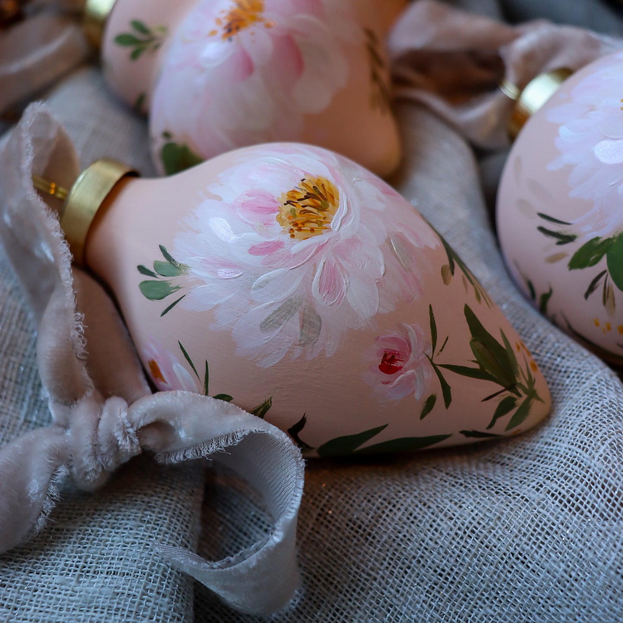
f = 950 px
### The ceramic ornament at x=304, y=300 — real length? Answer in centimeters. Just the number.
10.7

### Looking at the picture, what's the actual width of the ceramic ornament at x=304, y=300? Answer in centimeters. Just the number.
5.4

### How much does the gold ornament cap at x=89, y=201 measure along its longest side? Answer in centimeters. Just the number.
2.2

